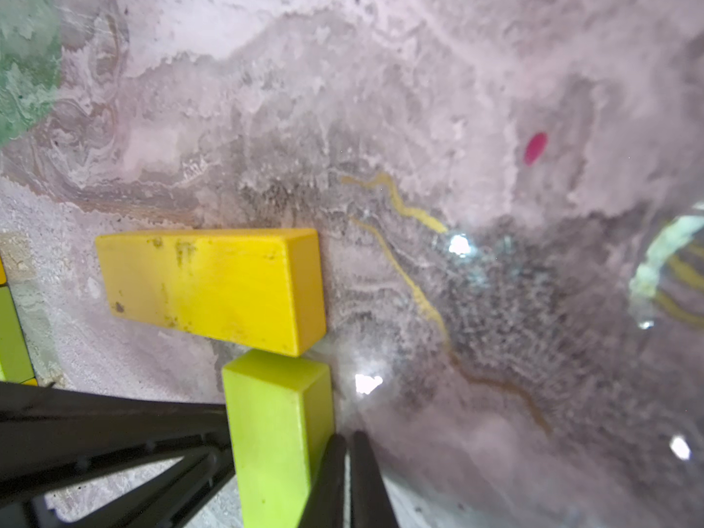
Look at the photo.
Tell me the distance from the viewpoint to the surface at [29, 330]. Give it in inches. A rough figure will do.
That's 8 inches.

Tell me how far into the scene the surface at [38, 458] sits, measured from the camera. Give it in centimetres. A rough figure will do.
7 centimetres or so.

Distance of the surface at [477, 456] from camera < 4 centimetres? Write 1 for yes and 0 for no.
0

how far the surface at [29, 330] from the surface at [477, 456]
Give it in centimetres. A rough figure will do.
Straight line: 27 centimetres.

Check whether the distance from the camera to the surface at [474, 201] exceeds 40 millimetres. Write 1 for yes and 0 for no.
1

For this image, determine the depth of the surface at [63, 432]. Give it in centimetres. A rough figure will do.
8 centimetres or so.

